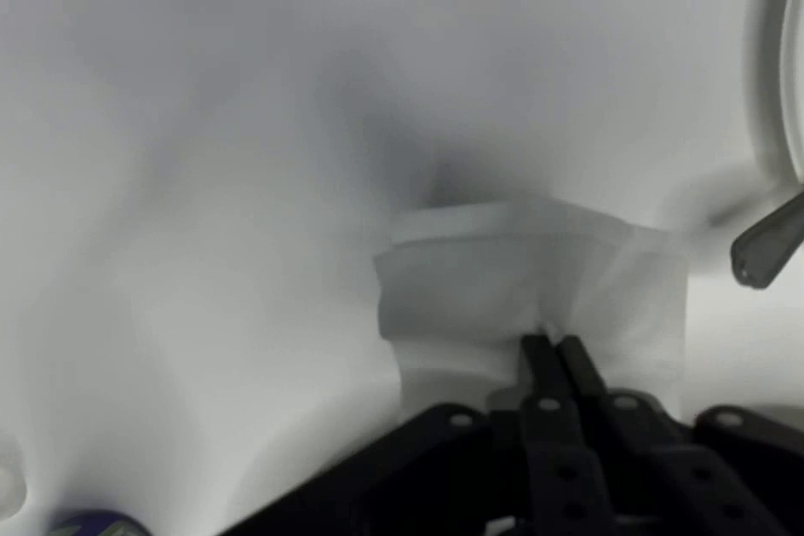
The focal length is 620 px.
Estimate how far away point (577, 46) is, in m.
0.234
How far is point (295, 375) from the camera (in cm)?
24.9
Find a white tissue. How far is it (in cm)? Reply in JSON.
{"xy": [501, 271], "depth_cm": 16.9}
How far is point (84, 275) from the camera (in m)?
0.244
